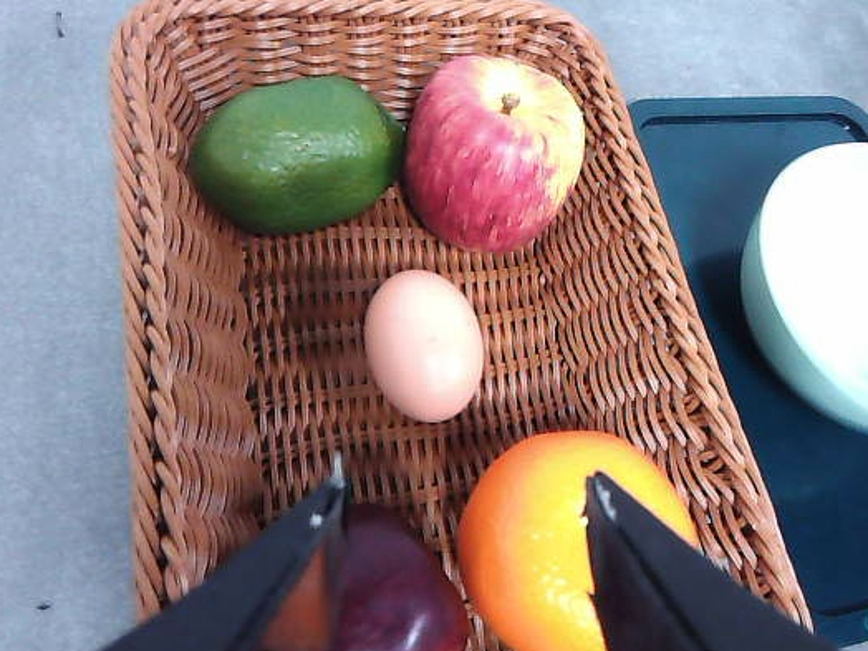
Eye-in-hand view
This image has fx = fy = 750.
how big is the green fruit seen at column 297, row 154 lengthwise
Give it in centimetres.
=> approx. 8.2 cm
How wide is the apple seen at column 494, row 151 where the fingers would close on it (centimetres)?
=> approx. 6.9 cm
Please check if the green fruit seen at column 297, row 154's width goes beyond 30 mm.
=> yep
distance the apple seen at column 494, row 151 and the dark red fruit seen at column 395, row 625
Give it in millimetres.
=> approx. 162 mm
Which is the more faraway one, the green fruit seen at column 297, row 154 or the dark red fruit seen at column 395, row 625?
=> the green fruit
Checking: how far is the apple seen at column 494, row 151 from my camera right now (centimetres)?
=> approx. 27.4 cm
